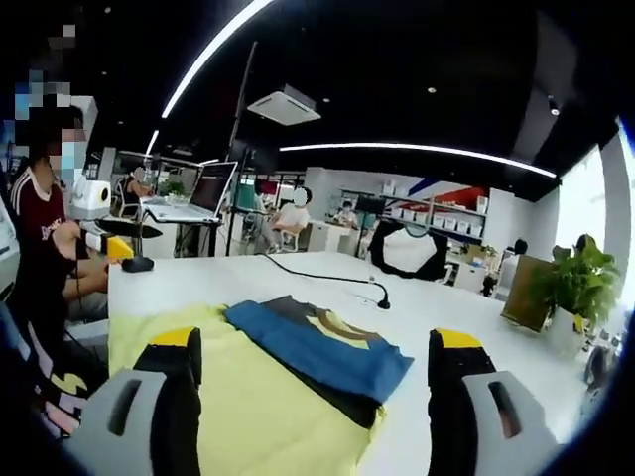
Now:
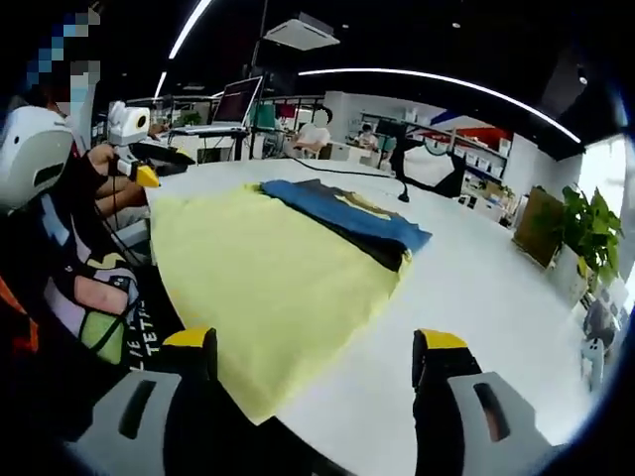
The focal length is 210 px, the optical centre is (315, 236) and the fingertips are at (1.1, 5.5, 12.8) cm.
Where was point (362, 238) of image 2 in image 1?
[332, 391]
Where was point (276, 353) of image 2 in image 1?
out of view
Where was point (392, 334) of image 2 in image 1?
out of view
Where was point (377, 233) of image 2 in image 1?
[349, 383]
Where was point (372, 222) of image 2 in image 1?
[346, 358]
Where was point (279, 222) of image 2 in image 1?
[241, 368]
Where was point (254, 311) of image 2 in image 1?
out of view
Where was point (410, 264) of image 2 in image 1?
[384, 419]
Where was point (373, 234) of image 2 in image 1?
[344, 387]
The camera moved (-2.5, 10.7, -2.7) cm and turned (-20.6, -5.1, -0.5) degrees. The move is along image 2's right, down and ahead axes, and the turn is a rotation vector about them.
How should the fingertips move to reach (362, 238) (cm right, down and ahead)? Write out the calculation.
Same point in image 1: (332, 391)
Lens distortion: too large to triangulate
Depth by eye ≈ 29.4 cm
Right of the camera = (x − centre x) × depth ÷ focal length = (362 − 315) × 29.4 ÷ 210 = 6.6 cm
Down from the camera = (y − centre y) × depth ÷ focal length = (238 − 236) × 29.4 ÷ 210 = 0.3 cm
Offset = (right, down, depth) − fingertips = (6.6, 0.3, 29.4) − (1.1, 5.5, 12.8) = (5.5, -5.2, 16.6) cm
Between the fingers? no
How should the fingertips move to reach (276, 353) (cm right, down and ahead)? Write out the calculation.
Same point in image 1: out of view, so can't triangulate
Depth by eye ≈ 12.8 cm
Right of the camera ≈ -2.7 cm
Down from the camera ≈ 8.2 cm
Offset = (right, down, depth) − fingertips = (-2.7, 8.2, 12.8) − (1.1, 5.5, 12.8) = (-3.8, 2.7, 0.0) cm
Between the fingers? no
